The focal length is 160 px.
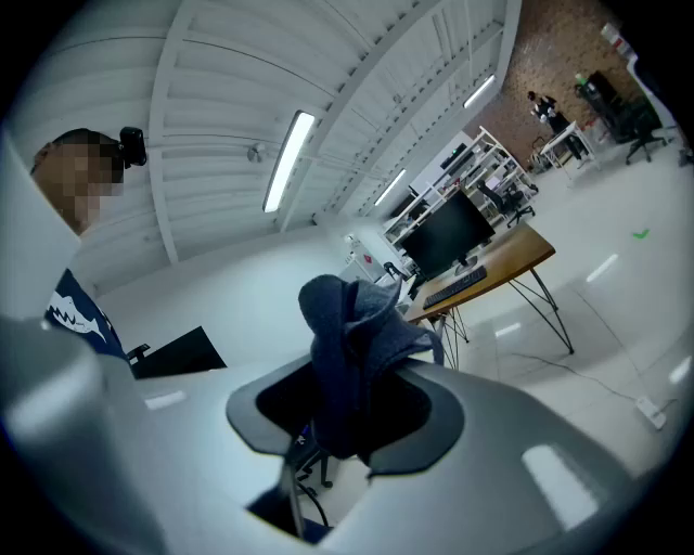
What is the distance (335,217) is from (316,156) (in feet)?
6.232

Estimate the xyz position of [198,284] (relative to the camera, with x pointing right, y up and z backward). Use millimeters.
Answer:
(-1830, -165, -1607)

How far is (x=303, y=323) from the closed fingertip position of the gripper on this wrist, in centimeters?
221.5

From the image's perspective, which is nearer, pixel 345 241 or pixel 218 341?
pixel 218 341

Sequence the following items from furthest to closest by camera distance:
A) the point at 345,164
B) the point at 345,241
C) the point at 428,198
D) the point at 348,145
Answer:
1. the point at 428,198
2. the point at 345,241
3. the point at 345,164
4. the point at 348,145

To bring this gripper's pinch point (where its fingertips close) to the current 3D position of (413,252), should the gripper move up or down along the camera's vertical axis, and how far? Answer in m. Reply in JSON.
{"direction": "up", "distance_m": 0.208}

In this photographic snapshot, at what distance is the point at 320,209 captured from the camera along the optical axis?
341.7 centimetres

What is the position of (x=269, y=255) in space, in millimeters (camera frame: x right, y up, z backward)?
(-1222, 249, -2414)

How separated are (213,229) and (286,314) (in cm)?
153.6

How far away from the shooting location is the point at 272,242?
8.442 ft

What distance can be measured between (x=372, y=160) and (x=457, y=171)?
2477 mm

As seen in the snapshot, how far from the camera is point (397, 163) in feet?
12.487

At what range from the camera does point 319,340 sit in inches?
3.31

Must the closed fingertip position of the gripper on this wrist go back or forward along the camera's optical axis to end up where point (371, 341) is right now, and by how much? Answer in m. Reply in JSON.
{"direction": "back", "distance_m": 0.021}

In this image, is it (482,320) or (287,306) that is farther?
(287,306)

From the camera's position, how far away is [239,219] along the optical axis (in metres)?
2.043

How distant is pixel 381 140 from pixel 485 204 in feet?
8.444

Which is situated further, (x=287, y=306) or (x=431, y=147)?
(x=431, y=147)

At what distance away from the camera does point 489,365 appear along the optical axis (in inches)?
36.34

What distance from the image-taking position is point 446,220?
1.002 metres

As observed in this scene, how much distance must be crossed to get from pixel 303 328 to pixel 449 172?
4.964 metres

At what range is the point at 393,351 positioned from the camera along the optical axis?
0.256 feet

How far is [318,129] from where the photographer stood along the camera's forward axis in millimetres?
1641

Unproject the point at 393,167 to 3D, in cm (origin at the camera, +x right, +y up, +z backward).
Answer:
(121.1, 276.5, -385.6)

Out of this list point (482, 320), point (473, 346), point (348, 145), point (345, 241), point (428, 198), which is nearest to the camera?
point (473, 346)

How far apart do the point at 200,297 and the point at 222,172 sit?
4.731 ft

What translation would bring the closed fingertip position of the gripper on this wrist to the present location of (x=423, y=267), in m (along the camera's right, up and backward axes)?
(0.623, 0.086, -1.153)
